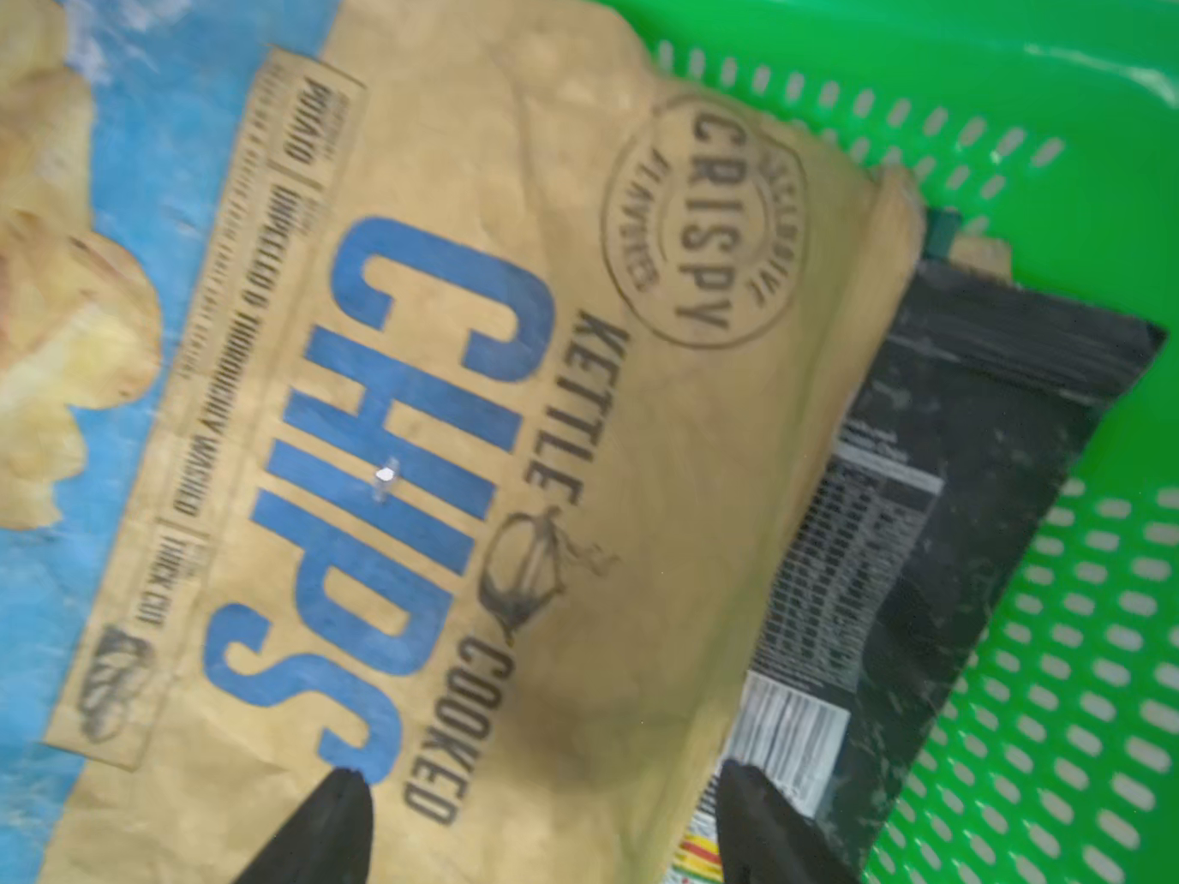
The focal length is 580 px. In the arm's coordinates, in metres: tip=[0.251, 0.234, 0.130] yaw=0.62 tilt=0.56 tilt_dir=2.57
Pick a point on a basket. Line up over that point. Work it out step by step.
Basket: pixel (1148, 782)
Spot straight below the gripper: (570, 730)
Error right in the image: about 0.107 m
Error up in the image: about -0.005 m
Image right, in the arm's axes = (cos(yaw), sin(yaw)) = (cos(0.62), sin(0.62)) = (0.814, 0.581)
Image up, in the arm's axes = (-sin(yaw), cos(yaw)) = (-0.581, 0.814)
Move = error right * image right + error up * image up = 0.107 * (0.814, 0.581) + (-0.005) * (-0.581, 0.814) = (0.090, 0.058) m
Goal = tip + move = (0.251, 0.234) + (0.090, 0.058) = (0.341, 0.292) m
Distance to move = sqrt(0.090^2 + 0.058^2) = 0.107 m
Lined up already (within 0.02 m)? 0.107 >= 0.02, so no
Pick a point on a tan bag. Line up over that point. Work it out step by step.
Tan bag: pixel (525, 332)
Spot straight below the gripper: (570, 730)
Error right in the image: about -0.009 m
Error up in the image: about 0.072 m
Image right, in the arm's axes = (cos(yaw), sin(yaw)) = (cos(0.62), sin(0.62)) = (0.814, 0.581)
Image up, in the arm's axes = (-sin(yaw), cos(yaw)) = (-0.581, 0.814)
Move = error right * image right + error up * image up = -0.009 * (0.814, 0.581) + 0.072 * (-0.581, 0.814) = (-0.049, 0.053) m
Goal = tip + move = (0.251, 0.234) + (-0.049, 0.053) = (0.202, 0.287) m
Distance to move = sqrt((-0.049)^2 + 0.053^2) = 0.072 m
Lined up already (within 0.02 m)? 0.072 >= 0.02, so no
